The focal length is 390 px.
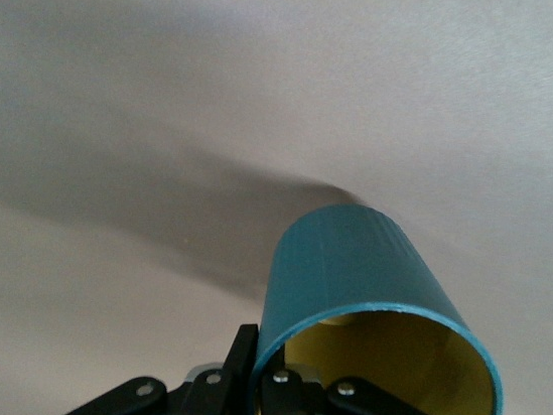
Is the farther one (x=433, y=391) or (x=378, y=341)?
(x=378, y=341)

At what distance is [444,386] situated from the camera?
15.2cm

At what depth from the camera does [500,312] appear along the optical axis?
9.67 inches

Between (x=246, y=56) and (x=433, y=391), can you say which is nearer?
(x=433, y=391)

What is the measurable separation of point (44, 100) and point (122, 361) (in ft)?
0.615

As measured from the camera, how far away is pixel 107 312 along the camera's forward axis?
27.4 centimetres

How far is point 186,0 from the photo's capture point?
191 millimetres

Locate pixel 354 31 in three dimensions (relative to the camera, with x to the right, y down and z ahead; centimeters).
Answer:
(3.8, -8.7, 19.0)

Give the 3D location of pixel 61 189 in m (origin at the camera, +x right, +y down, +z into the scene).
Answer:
(-0.131, -0.011, 0.240)

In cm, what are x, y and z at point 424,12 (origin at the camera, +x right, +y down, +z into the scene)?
(7.2, -9.5, 18.5)

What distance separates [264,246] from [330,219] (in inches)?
2.47

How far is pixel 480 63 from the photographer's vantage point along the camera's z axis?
19.1 cm

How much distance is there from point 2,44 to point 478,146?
0.262 metres

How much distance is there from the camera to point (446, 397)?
0.148 m

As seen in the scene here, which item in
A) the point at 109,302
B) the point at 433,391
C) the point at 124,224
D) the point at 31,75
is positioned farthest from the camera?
the point at 109,302

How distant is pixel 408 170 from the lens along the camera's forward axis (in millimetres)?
215

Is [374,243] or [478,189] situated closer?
[374,243]

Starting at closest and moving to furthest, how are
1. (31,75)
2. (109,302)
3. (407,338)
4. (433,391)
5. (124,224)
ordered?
1. (433,391)
2. (407,338)
3. (31,75)
4. (124,224)
5. (109,302)

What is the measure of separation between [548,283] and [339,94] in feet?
0.573

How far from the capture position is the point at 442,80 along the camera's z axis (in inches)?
7.71

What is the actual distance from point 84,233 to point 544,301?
295mm

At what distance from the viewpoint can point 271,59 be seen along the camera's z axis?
0.650ft

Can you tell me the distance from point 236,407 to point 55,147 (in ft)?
0.618
